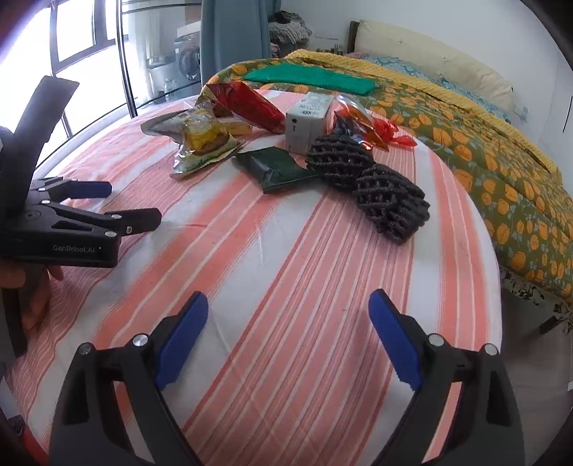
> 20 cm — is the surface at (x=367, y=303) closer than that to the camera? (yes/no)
yes
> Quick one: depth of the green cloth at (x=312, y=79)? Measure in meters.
0.488 m
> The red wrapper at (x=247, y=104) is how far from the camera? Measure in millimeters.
213 mm
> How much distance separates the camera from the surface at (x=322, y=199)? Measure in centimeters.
18.4 cm
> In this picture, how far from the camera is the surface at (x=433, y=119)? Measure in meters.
0.370 m
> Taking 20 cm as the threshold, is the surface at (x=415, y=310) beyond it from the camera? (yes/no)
no
